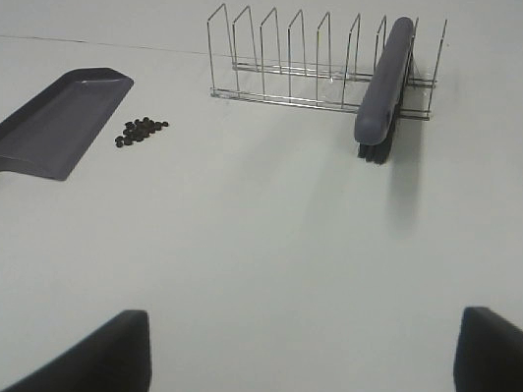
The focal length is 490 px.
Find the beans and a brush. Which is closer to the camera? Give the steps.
Beans: at (141, 132), depth: about 61.3 cm
Brush: at (383, 85), depth: about 48.2 cm
Comparison: 48.2 < 61.3
Answer: brush
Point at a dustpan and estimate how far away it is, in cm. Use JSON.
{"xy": [48, 130], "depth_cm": 61.8}
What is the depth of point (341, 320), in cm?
42.1
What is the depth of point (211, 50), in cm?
76.1
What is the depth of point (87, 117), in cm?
63.8
